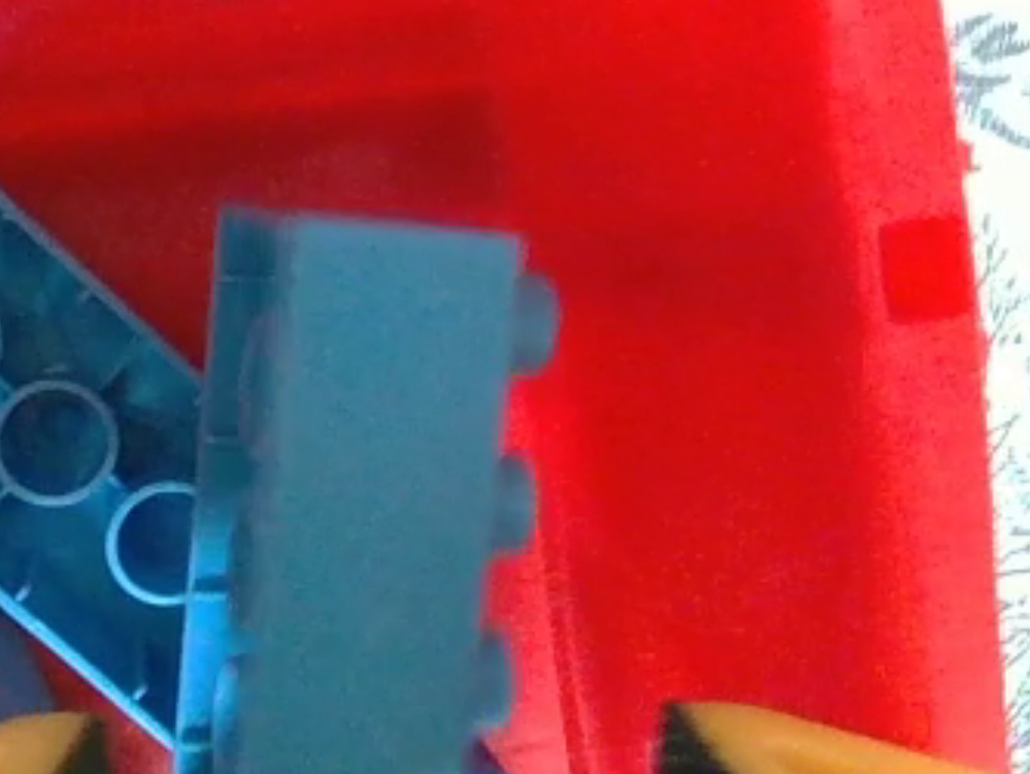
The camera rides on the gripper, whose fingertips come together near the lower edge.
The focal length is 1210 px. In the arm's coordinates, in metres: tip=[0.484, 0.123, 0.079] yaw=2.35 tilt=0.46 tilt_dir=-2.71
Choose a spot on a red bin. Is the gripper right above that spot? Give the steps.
Red bin: pixel (858, 26)
Where the gripper would land: (369, 730)
Gap right in the picture: about 0.029 m
Gap up in the picture: about 0.054 m
Picture right, in the arm's axes = (cos(yaw), sin(yaw)) = (cos(2.35), sin(2.35)) = (-0.703, 0.711)
Picture up, in the arm's axes = (-sin(yaw), cos(yaw)) = (-0.711, -0.703)
Move = gap right * picture right + gap up * picture up = 0.029 * (-0.703, 0.711) + 0.054 * (-0.711, -0.703) = (-0.059, -0.017) m
Goal = tip + move = (0.484, 0.123) + (-0.059, -0.017) = (0.425, 0.106) m
Distance to move = sqrt((-0.059)^2 + (-0.017)^2) = 0.061 m
Lined up (within 0.02 m)? 0.061 >= 0.02, so no
